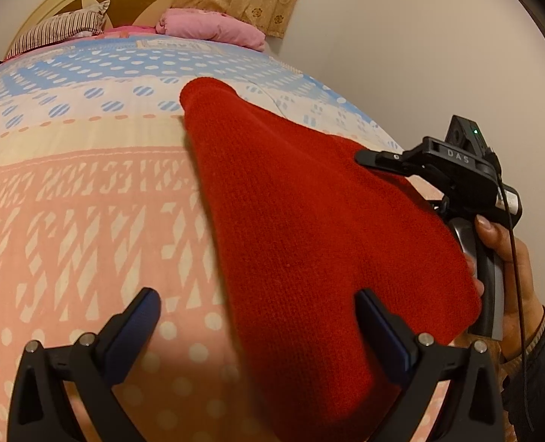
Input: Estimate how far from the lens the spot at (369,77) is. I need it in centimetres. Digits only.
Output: 132.6
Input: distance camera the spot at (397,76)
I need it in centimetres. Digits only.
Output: 112.3
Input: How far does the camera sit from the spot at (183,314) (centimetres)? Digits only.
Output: 10.3
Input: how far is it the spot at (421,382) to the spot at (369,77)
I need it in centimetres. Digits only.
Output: 180.9
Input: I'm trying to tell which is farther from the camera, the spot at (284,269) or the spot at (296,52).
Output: spot at (296,52)
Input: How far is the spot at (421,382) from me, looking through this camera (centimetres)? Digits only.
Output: 4.5
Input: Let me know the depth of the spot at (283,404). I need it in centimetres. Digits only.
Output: 7.7
